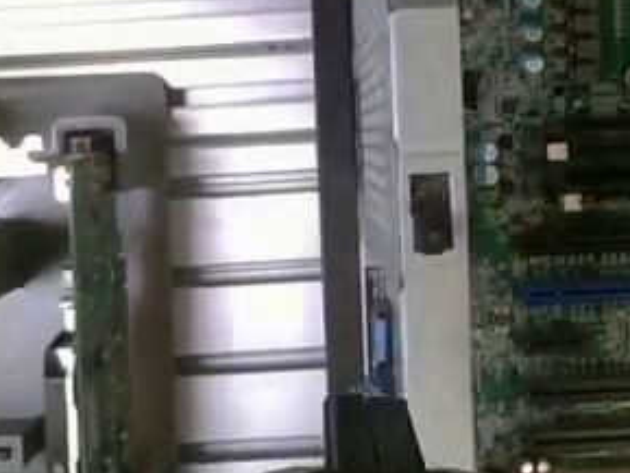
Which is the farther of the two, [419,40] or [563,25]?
[563,25]

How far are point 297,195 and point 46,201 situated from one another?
0.109 meters

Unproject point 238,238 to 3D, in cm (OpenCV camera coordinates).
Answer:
(-3.4, 0.0, 37.9)

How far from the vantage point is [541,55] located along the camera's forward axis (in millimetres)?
351

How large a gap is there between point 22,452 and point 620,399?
249mm

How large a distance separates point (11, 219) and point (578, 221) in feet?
0.792

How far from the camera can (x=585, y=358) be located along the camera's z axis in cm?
36.7

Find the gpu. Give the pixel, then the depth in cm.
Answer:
(97, 347), 31.6 cm

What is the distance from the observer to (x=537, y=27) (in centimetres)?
34.5

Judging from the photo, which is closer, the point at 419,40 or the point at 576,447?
the point at 419,40

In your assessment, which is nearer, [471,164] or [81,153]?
[81,153]

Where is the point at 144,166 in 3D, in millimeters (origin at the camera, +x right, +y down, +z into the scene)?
(-74, -30, 370)

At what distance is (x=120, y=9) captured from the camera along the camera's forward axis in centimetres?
36.8

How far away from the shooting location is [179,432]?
0.388m

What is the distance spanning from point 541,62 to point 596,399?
143mm

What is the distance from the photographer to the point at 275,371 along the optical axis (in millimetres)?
385

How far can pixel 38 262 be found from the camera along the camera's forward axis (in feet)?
1.223

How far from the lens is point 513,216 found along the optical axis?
360 millimetres
